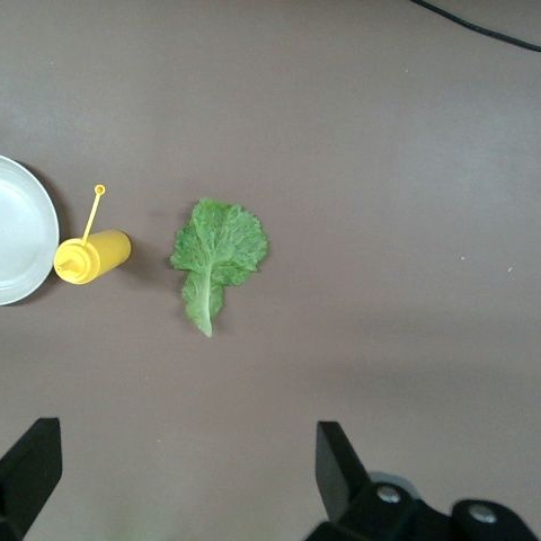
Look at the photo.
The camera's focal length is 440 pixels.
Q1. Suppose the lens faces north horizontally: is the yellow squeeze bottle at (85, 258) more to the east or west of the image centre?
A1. West

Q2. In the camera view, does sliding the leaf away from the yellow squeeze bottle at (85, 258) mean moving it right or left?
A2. Right

